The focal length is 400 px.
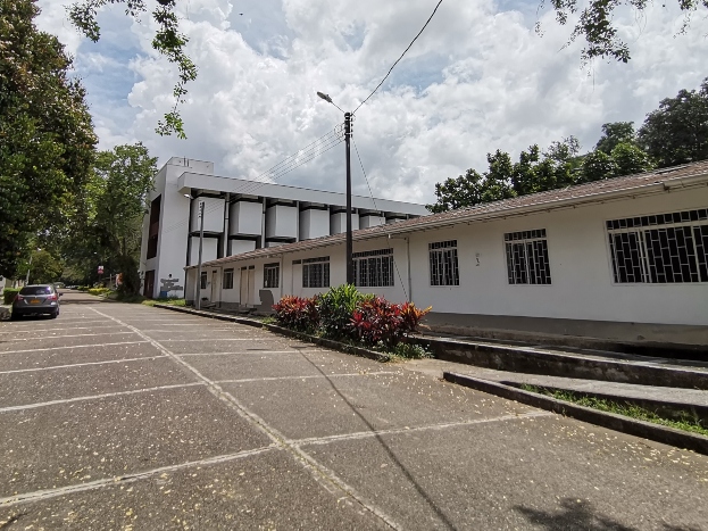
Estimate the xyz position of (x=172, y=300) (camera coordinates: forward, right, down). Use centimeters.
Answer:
(3256, -1551, 300)

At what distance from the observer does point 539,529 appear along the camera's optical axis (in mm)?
2632

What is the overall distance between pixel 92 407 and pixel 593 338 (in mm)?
9503

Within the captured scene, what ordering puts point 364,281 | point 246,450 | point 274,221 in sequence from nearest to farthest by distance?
point 246,450 → point 364,281 → point 274,221

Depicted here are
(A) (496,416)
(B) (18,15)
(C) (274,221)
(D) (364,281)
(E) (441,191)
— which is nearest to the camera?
(A) (496,416)

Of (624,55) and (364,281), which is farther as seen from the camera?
(364,281)

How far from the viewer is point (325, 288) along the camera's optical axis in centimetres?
1751

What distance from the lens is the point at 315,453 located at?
11.9 ft

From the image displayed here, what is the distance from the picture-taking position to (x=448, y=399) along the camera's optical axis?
5.83m

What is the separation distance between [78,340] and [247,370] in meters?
6.40

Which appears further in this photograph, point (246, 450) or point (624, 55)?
point (624, 55)

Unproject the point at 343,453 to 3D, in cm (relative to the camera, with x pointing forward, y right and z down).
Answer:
(368, -11, 174)

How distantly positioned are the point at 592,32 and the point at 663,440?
15.5ft

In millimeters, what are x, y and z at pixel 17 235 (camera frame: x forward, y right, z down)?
(9101, -8252, -721)

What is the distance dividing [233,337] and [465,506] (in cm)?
1038

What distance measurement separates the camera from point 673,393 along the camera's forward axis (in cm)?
540

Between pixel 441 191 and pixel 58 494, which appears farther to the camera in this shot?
pixel 441 191

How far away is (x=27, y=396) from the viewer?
16.8 feet

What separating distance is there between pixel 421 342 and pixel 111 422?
7044 millimetres

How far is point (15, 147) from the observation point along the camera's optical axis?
888cm

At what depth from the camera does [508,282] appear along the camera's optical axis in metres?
10.9

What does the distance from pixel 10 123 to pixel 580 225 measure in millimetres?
13769

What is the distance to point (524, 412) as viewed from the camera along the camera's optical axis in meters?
5.38
